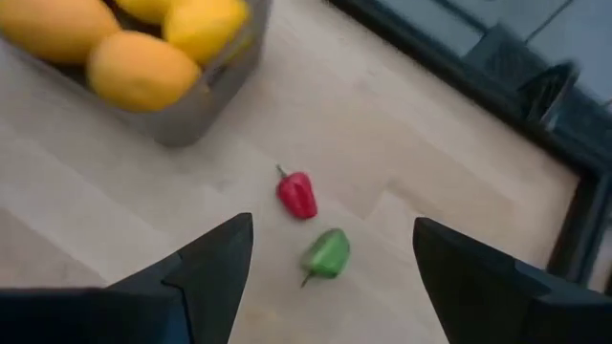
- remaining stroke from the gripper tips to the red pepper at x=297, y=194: 0.11 m.
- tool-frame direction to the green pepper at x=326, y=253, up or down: Down.
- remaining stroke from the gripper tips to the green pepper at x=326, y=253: 0.09 m.
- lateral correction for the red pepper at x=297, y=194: Left.
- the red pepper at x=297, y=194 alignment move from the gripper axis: Left 0.02 m; down 0.04 m.
